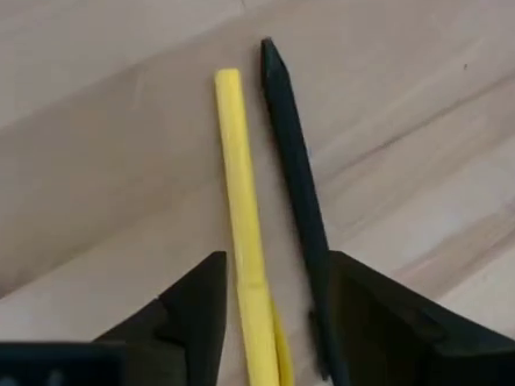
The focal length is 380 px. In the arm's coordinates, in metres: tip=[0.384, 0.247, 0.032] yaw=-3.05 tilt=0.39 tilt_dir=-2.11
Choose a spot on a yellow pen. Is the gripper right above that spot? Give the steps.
Yellow pen: pixel (243, 222)
Spot straight below the gripper: (250, 248)
Gap right in the picture ≈ -0.003 m
Gap up in the picture ≈ 0.009 m
Picture right, in the arm's axes = (cos(yaw), sin(yaw)) = (cos(-3.05), sin(-3.05)) = (-0.996, -0.091)
Picture up, in the arm's axes = (-sin(yaw), cos(yaw)) = (0.091, -0.996)
Move = gap right · picture right + gap up · picture up = -0.003 · (-0.996, -0.091) + 0.009 · (0.091, -0.996) = (0.004, -0.009) m
Goal = tip + move = (0.384, 0.247) + (0.004, -0.009) = (0.388, 0.238) m
Length of the move = √(0.004² + (-0.009)²) = 0.010 m
Lined up (within 0.02 m)? 0.010 < 0.02, so yes
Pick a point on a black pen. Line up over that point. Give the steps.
Black pen: pixel (298, 188)
Spot straight below the gripper: (250, 248)
Gap right in the picture ≈ 0.018 m
Gap up in the picture ≈ 0.020 m
Picture right, in the arm's axes = (cos(yaw), sin(yaw)) = (cos(-3.05), sin(-3.05)) = (-0.996, -0.091)
Picture up, in the arm's axes = (-sin(yaw), cos(yaw)) = (0.091, -0.996)
Move = gap right · picture right + gap up · picture up = 0.018 · (-0.996, -0.091) + 0.020 · (0.091, -0.996) = (-0.016, -0.022) m
Goal = tip + move = (0.384, 0.247) + (-0.016, -0.022) = (0.368, 0.225) m
Length of the move = √((-0.016)² + (-0.022)²) = 0.027 m
Lined up before the move (within 0.02 m)? 0.027 ≥ 0.02, so no
